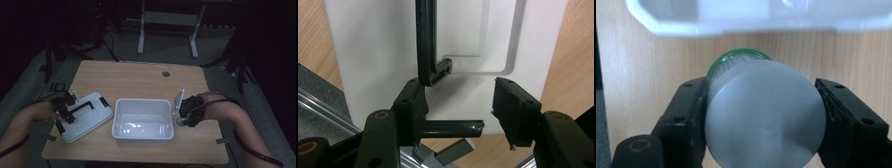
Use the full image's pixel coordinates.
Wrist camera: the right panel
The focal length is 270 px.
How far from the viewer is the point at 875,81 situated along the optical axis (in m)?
0.330

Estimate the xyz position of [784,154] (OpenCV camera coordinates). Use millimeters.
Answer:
(13, 24, 90)

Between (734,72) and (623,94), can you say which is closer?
(734,72)

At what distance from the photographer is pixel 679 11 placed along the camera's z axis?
265mm

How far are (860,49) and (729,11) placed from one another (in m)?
0.158

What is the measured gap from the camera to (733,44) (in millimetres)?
285

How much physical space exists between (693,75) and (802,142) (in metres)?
0.207

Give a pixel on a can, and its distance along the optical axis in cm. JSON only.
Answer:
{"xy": [759, 126], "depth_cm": 8.7}

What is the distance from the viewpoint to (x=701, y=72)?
28.3 centimetres

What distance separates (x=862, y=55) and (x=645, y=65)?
0.800 ft

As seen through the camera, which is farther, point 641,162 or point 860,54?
point 860,54

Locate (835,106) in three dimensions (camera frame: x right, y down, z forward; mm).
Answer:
(29, 7, 88)

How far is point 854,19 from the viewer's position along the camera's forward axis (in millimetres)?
308

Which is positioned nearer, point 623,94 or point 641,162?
point 641,162

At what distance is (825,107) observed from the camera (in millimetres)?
94

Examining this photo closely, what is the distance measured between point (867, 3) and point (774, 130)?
0.274m

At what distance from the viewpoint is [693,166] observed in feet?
0.250

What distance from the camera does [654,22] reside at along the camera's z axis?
0.262 meters
